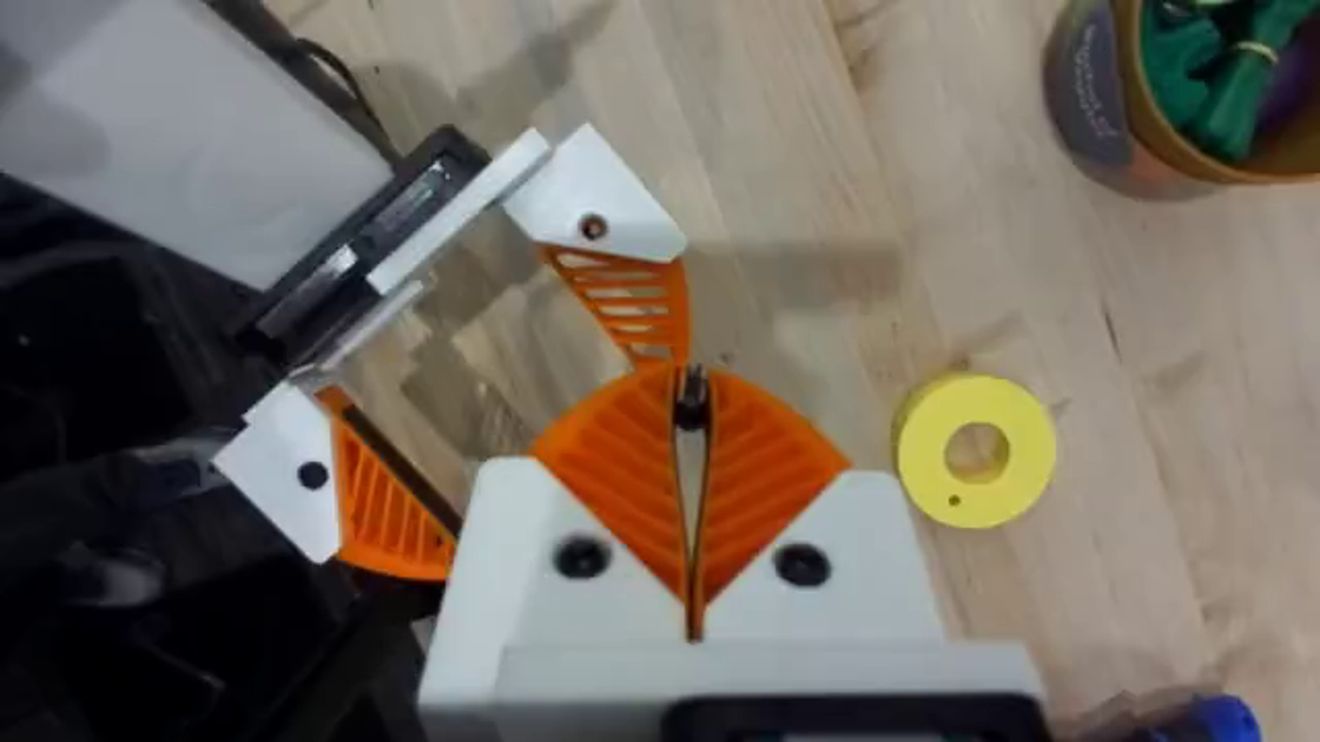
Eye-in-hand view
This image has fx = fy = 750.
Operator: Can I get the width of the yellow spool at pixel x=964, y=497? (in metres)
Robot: 0.089 metres wide.
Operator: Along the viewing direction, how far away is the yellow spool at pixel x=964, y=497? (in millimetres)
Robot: I'd estimate 429 millimetres.
